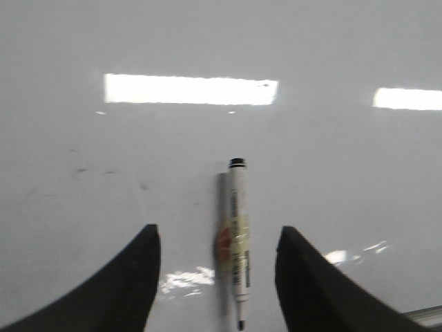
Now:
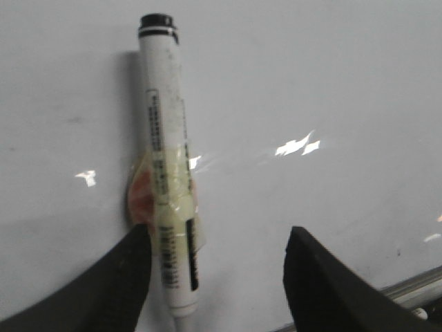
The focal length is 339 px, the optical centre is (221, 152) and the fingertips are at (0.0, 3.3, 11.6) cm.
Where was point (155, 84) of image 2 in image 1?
[236, 187]
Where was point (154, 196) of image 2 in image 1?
[230, 239]
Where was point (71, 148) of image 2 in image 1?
[193, 216]
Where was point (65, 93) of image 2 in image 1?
[194, 191]
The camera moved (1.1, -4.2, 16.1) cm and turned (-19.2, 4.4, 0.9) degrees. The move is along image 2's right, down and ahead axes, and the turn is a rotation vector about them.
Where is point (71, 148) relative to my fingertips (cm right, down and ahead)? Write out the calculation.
In image 1: (193, 216)
Lens distortion: small
Without the rotation = (193, 216) rotated by (19.2, -4.4, -0.9) degrees = (167, 102)
Disparity in x = 167 - 71 = 96 px
Pixels from centre = 167 - 221 = -54 px
Depth = (focal length * move right - pixels from centre * move ahead) / disparity = (339 * 1.1 - (-54) * 16.1) / 96 = (372.9 - (-869.4)) / 96 = 1242.3 / 96 = 12.9 cm
Right of the camera = (x - centre x) * depth / focal length = (71 - 221) * 12.9 / 339 = -5.7 cm
Down from the camera = (y - centre y) * depth / focal length = (148 - 152) * 12.9 / 339 = -0.2 cm
Offset = (right, down, depth) - fingertips = (-5.7, -0.2, 12.9) - (0.0, 3.3, 11.6) = (-5.7, -3.5, 1.3) cm
Would the fingertips close on that exact spot? no
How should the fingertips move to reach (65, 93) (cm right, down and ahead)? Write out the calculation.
In image 1: (194, 191)
Lens distortion: small
Without the rotation = (194, 191) rotated by (19.2, -4.4, -0.9) degrees = (166, 76)
Disparity in x = 166 - 65 = 101 px
Pixels from centre = 166 - 221 = -55 px
Depth = (focal length * move right - pixels from centre * move ahead) / disparity = (339 * 1.1 - (-55) * 16.1) / 101 = (372.9 - (-885.5)) / 101 = 1258.4 / 101 = 12.5 cm
Right of the camera = (x - centre x) * depth / focal length = (65 - 221) * 12.5 / 339 = -5.8 cm
Down from the camera = (y - centre y) * depth / focal length = (93 - 152) * 12.5 / 339 = -2.2 cm
Offset = (right, down, depth) - fingertips = (-5.8, -2.2, 12.5) - (0.0, 3.3, 11.6) = (-5.8, -5.5, 0.9) cm
Would the fingertips close on that exact spot? no
